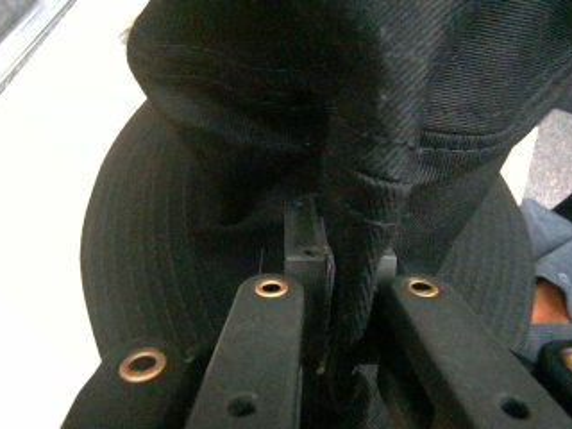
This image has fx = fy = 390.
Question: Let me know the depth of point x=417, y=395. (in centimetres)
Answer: Close to 6.6 centimetres.

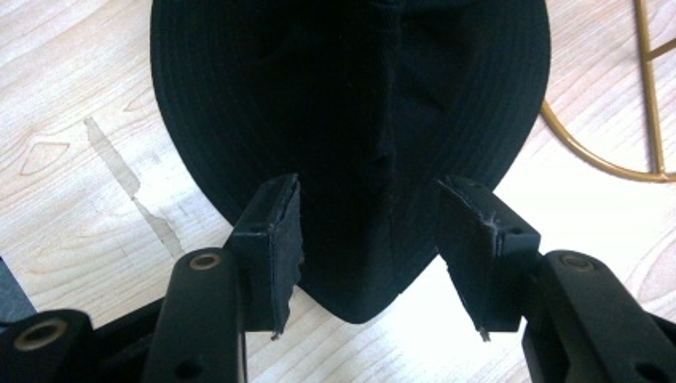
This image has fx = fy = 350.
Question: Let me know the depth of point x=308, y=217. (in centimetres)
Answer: Close to 18.4 centimetres.

